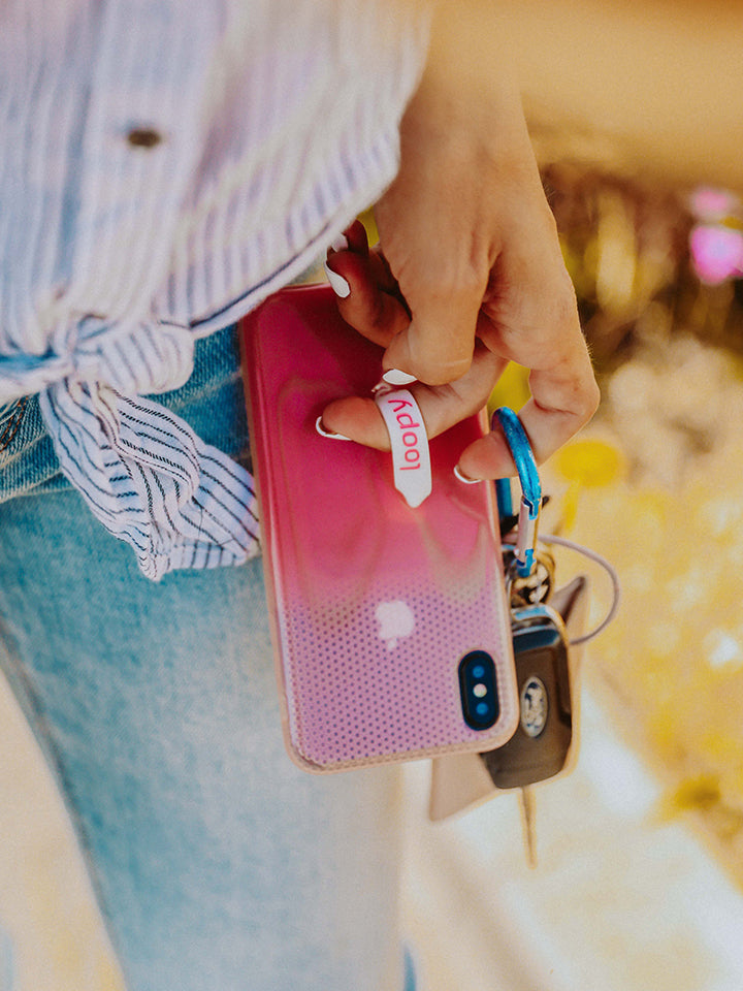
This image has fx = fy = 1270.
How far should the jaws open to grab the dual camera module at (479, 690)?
11 mm.
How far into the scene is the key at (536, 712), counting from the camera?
426 mm.
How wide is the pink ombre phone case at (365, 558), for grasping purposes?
71 mm.
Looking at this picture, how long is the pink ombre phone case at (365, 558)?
147 mm.
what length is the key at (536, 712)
88 mm.
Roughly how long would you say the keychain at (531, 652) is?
149 mm.
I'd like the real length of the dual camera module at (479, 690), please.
24 mm.
